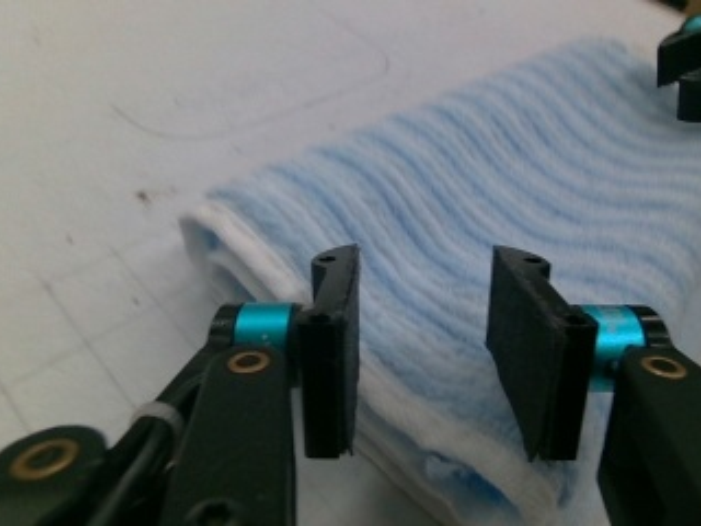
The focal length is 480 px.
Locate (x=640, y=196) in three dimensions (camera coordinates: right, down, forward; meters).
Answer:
(0.117, -0.027, 0.184)

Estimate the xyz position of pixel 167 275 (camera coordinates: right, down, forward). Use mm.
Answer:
(-55, 4, 146)

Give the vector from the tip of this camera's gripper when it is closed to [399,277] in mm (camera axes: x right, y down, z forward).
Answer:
(-1, -3, 31)

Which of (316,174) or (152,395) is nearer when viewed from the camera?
(152,395)

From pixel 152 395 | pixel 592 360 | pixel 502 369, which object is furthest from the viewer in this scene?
pixel 152 395

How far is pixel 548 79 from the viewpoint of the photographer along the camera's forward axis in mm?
220

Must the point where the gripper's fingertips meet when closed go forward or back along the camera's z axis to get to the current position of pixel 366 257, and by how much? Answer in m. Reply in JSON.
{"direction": "forward", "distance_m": 0.034}

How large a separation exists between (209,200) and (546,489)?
4.16 inches

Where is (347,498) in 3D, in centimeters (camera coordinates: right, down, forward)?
(-0.1, 5.6, 11.3)

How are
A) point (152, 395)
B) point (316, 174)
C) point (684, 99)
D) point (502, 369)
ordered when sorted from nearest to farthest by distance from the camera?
point (502, 369)
point (152, 395)
point (316, 174)
point (684, 99)

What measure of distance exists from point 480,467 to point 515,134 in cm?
15.4

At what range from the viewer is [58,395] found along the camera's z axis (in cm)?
11.9

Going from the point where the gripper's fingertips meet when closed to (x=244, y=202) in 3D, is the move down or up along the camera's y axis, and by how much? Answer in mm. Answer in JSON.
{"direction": "up", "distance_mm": 24}

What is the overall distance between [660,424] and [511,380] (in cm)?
3.6

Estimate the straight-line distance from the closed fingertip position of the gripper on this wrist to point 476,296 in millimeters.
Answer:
33

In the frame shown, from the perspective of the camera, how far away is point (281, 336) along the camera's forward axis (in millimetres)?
79

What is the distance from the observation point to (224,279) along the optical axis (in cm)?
13.2

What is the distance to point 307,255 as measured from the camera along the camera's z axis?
0.130 m

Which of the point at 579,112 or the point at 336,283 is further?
the point at 579,112

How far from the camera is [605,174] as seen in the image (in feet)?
0.640

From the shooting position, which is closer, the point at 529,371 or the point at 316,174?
the point at 529,371

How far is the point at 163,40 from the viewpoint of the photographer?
0.236m

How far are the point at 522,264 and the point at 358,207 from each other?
74mm

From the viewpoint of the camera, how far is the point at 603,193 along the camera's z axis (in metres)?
0.187

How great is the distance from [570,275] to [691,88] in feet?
0.384

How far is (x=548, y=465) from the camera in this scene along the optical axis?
0.282 ft
